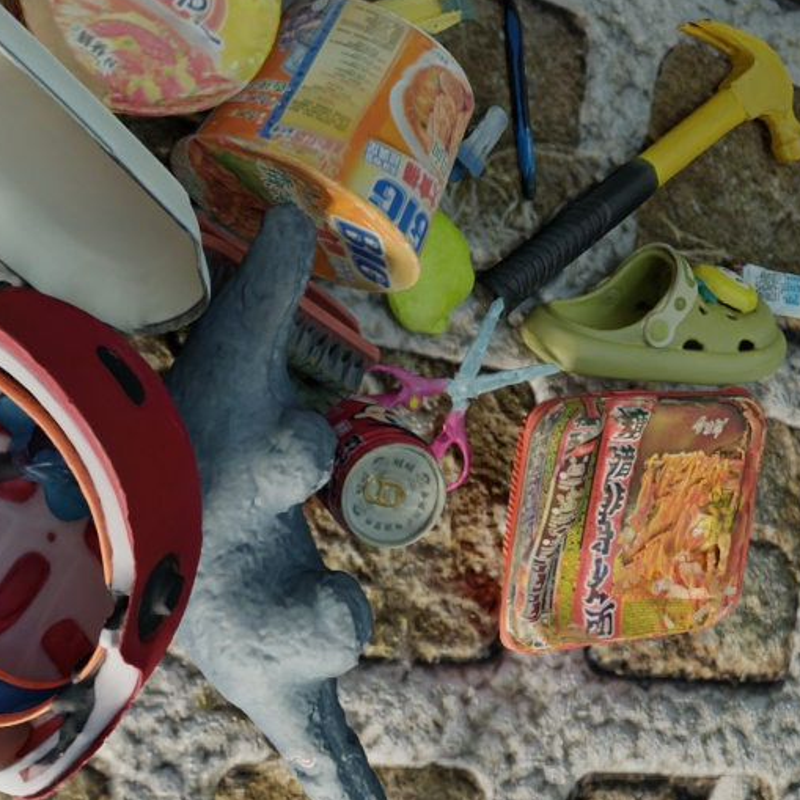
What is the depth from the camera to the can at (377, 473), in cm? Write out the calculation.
Opposite edges: (380, 404), (380, 548)
True span parallel to the image plane: about 8.2 cm
Span in pixels = 548 - 404 = 144 px
Focal length: about 1440 px
Distance from the camera = focal length * true span / span in pixels = 1440 * 8.2 / 144 = 82.0 cm
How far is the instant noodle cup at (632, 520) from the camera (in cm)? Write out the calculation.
Opposite edges: (506, 517), (753, 517)
True span parallel to the image plane: about 15.6 cm
Span in pixels = 753 - 506 = 247 px
Distance from the camera = focal length * true span / span in pixels = 1440 * 15.6 / 247 = 90.9 cm
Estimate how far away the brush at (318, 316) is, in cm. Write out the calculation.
Opposite edges: (198, 212), (356, 393)
True span parallel to the image plane: about 13.6 cm
Span in pixels = sqrt((356 - 198)^2 + (393 - 212)^2) = 240 px
Distance from the camera = focal length * true span / span in pixels = 1440 * 13.6 / 240 = 81.6 cm
